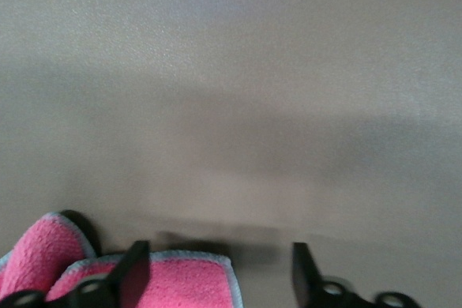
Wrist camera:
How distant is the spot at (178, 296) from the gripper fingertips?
Roughly 3.5 cm.
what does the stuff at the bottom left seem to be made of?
soft, fuzzy fabric
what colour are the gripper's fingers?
black
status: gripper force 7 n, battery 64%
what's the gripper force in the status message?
7 n
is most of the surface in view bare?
yes, most of the surface is empty.
